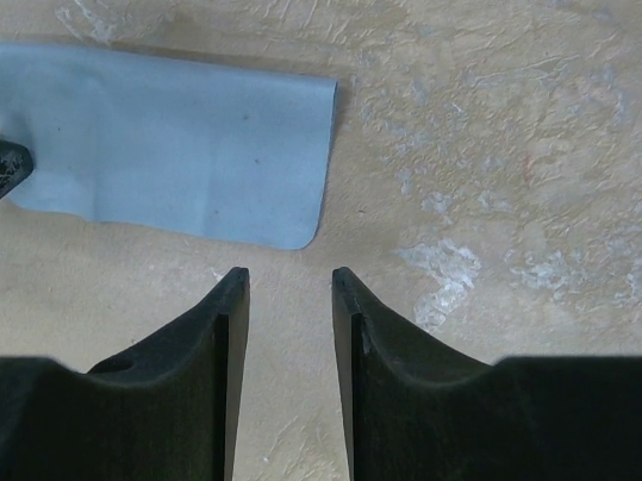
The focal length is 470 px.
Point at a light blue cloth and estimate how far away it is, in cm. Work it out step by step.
Position in the image: (199, 149)
Opposite edges: (136, 223), (157, 58)
Span in the image = sqrt((157 - 136)^2 + (223 - 58)^2) = 166 px
True span: about 6.5 cm
Depth = focal length * true span / span in the image = 470 * 6.5 / 166 = 18.4 cm
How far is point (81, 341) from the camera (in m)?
0.213
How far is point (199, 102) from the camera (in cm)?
16.9
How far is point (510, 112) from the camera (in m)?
0.157
